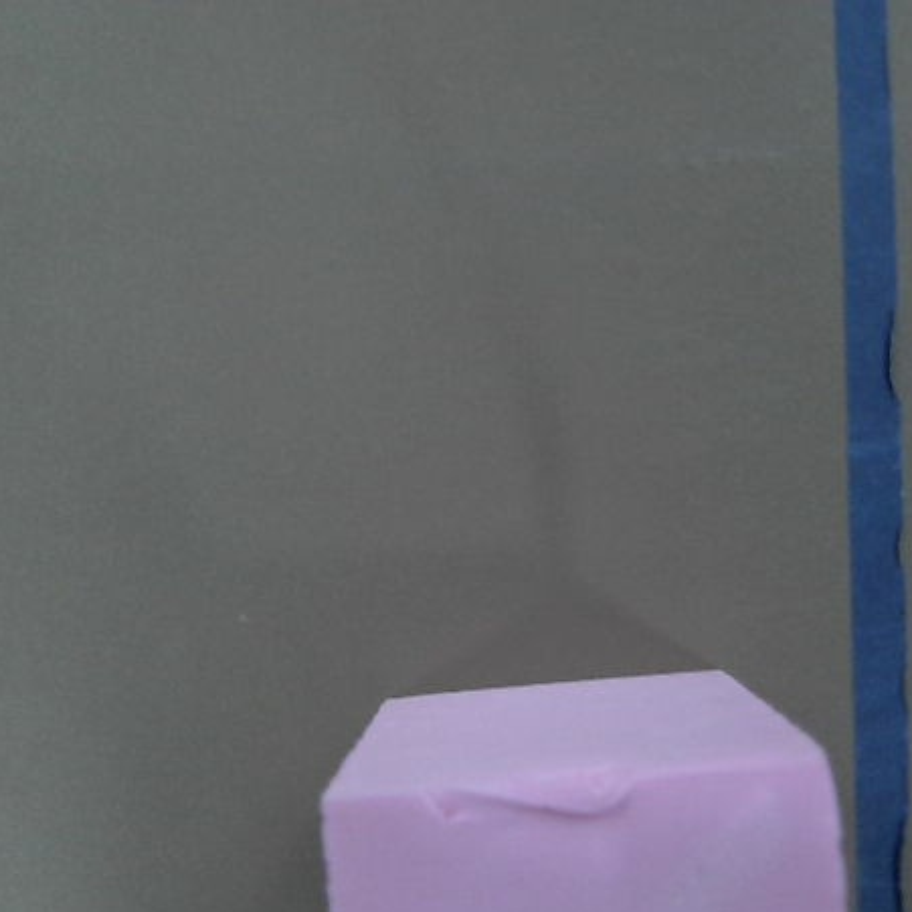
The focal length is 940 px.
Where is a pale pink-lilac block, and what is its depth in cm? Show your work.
Location: (579, 852)
Edges: (322, 821), (842, 821)
Span in the image = 842 - 322 = 520 px
Real span ≈ 6.1 cm
Distance from the camera = focal length × real span / span in the image = 940 × 6.1 / 520 = 11.0 cm
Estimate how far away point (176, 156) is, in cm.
17.8
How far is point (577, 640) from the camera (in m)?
0.174
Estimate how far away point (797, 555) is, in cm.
17.4
